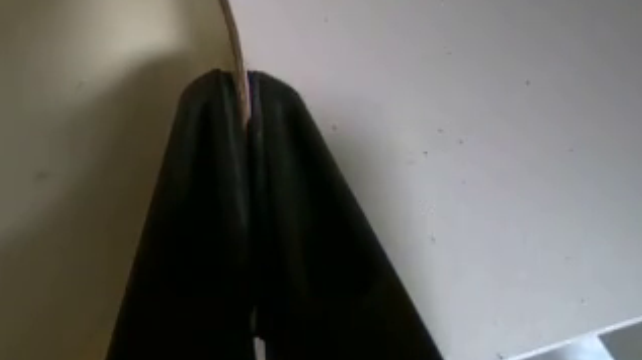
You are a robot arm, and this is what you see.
<question>At what distance from the camera does point (424, 1) appear?</question>
<answer>0.155 meters</answer>
<question>Depth to point (628, 130), please.</question>
<answer>0.154 meters</answer>
<question>the camera and point (495, 7) more than 0.2 meters apart?</question>
<answer>No</answer>
<question>Checking: how far is point (628, 130) from point (495, 7)?</question>
<answer>0.038 meters</answer>
<question>More than 0.3 meters between the camera and point (438, 237)?</question>
<answer>No</answer>
<question>What's the distance to point (608, 221) from the camera position?</question>
<answer>0.152 meters</answer>
